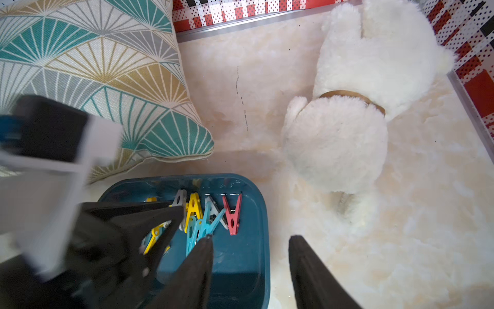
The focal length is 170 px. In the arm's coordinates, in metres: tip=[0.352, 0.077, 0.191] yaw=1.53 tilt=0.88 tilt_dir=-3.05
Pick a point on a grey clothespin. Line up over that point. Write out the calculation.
Grey clothespin: pixel (215, 211)
Going straight down, the gripper lands at: (265, 241)
Gap right in the image ≈ -0.081 m
Gap up in the image ≈ 0.036 m
Image right, in the arm's axes = (cos(yaw), sin(yaw)) = (cos(1.53), sin(1.53)) = (0.041, 0.999)
Image up, in the arm's axes = (-sin(yaw), cos(yaw)) = (-0.999, 0.041)
Move = gap right × image right + gap up × image up = -0.081 × (0.041, 0.999) + 0.036 × (-0.999, 0.041) = (-0.039, -0.079) m
New position = tip + move = (0.352, 0.077) + (-0.039, -0.079) = (0.313, -0.002) m
Distance to move = √((-0.039)² + (-0.079)²) = 0.088 m
Lined up already (within 0.02 m)? 0.088 ≥ 0.02, so no
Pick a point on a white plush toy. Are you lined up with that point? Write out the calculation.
White plush toy: pixel (383, 58)
Going straight down, the gripper lands at: (265, 241)
Gap right in the image ≈ 0.148 m
Gap up in the image ≈ 0.184 m
Image right, in the arm's axes = (cos(yaw), sin(yaw)) = (cos(1.53), sin(1.53)) = (0.041, 0.999)
Image up, in the arm's axes = (-sin(yaw), cos(yaw)) = (-0.999, 0.041)
Move = gap right × image right + gap up × image up = 0.148 × (0.041, 0.999) + 0.184 × (-0.999, 0.041) = (-0.178, 0.155) m
New position = tip + move = (0.352, 0.077) + (-0.178, 0.155) = (0.174, 0.232) m
Distance to move = √((-0.178)² + 0.155²) = 0.236 m
Lined up (within 0.02 m)? 0.236 ≥ 0.02, so no
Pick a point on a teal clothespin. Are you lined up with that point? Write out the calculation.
Teal clothespin: pixel (203, 229)
Going straight down, the gripper lands at: (265, 241)
Gap right in the image ≈ -0.093 m
Gap up in the image ≈ 0.012 m
Image right, in the arm's axes = (cos(yaw), sin(yaw)) = (cos(1.53), sin(1.53)) = (0.041, 0.999)
Image up, in the arm's axes = (-sin(yaw), cos(yaw)) = (-0.999, 0.041)
Move = gap right × image right + gap up × image up = -0.093 × (0.041, 0.999) + 0.012 × (-0.999, 0.041) = (-0.016, -0.092) m
New position = tip + move = (0.352, 0.077) + (-0.016, -0.092) = (0.336, -0.015) m
Distance to move = √((-0.016)² + (-0.092)²) = 0.093 m
Lined up (within 0.02 m)? 0.093 ≥ 0.02, so no
